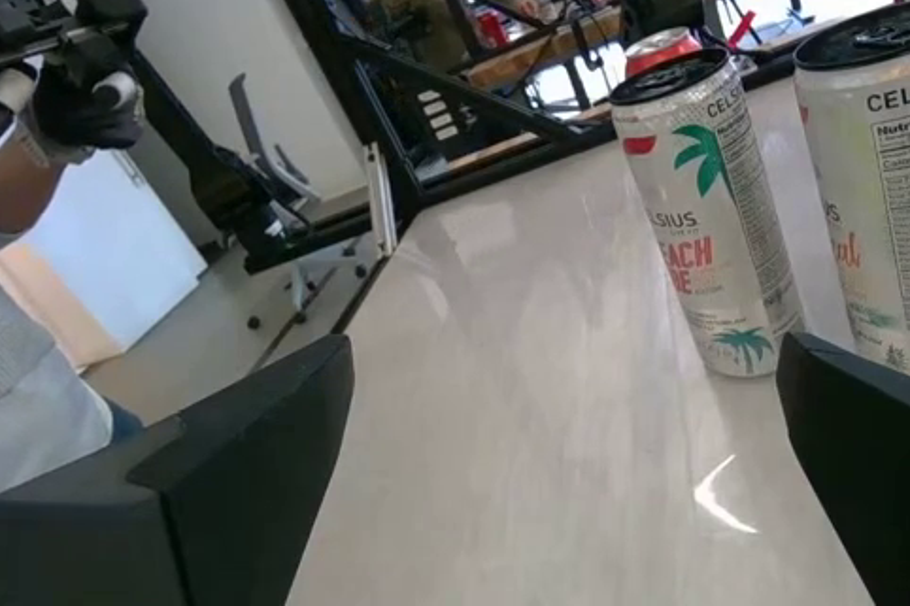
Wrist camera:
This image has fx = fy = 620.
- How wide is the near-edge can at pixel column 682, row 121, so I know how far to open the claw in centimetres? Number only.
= 5.4
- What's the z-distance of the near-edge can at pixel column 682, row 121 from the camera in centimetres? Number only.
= 25.5
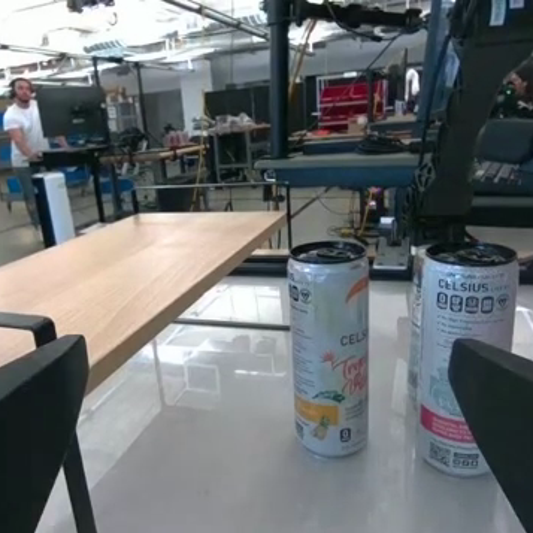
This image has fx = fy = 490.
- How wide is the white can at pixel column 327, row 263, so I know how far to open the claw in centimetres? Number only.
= 5.5
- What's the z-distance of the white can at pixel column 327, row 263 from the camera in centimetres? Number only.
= 32.6
